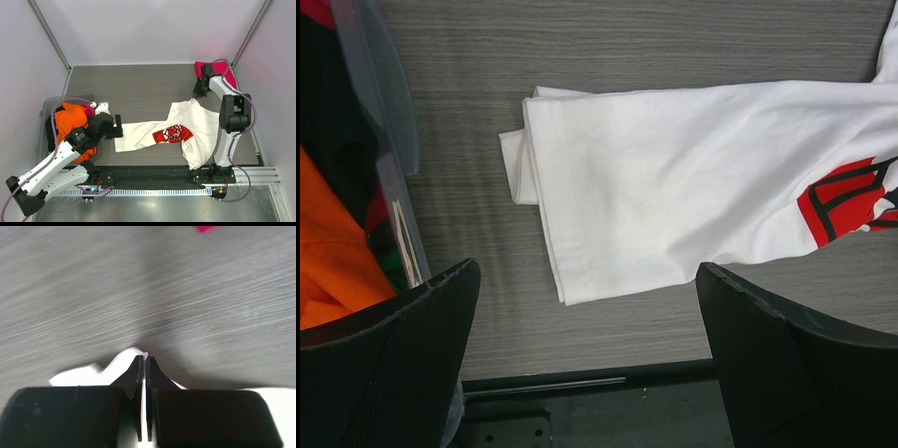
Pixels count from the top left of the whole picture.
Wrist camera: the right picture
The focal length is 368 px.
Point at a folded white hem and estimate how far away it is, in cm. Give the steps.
Location: (674, 187)
Endpoints: (702, 87), (744, 264)
Apparent size = sqrt((744 - 702)^2 + (264 - 87)^2) = 182 px
Real size: about 14.9 cm
Distance from the camera = focal length * real size / apparent size = 368 * 14.9 / 182 = 30.1 cm
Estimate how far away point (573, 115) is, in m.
0.28
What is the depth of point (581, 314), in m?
0.31
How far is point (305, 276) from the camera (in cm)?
20.5
